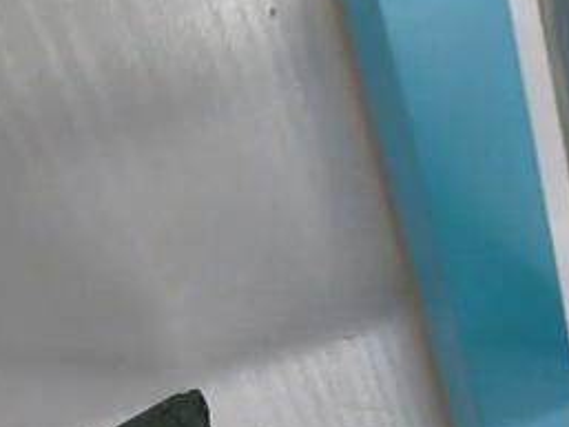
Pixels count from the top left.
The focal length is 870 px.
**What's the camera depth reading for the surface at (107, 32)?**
141 mm.

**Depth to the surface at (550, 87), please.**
153 mm.

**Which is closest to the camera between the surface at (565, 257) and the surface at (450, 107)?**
The surface at (450, 107).

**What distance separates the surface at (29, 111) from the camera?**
142 mm.

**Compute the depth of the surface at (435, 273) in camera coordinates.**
149 mm.

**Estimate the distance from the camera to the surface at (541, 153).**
156 mm.

